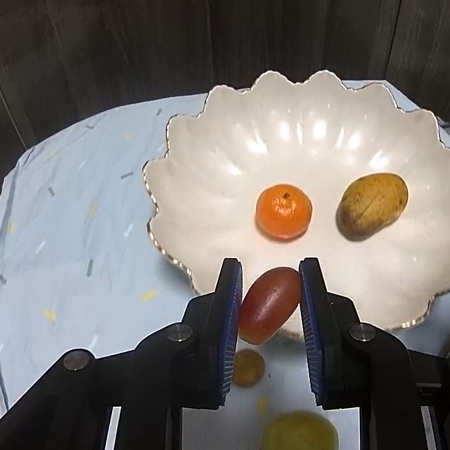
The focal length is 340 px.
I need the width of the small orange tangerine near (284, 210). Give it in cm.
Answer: 4.6 centimetres.
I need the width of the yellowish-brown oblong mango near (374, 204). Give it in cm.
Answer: 4.9 centimetres.
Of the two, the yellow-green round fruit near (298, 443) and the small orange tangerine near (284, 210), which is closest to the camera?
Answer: The yellow-green round fruit.
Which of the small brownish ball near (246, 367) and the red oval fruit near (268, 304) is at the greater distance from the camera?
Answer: The small brownish ball.
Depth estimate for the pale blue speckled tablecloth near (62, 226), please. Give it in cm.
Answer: 28.8 centimetres.
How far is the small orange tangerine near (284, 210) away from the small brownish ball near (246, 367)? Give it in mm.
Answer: 124 millimetres.
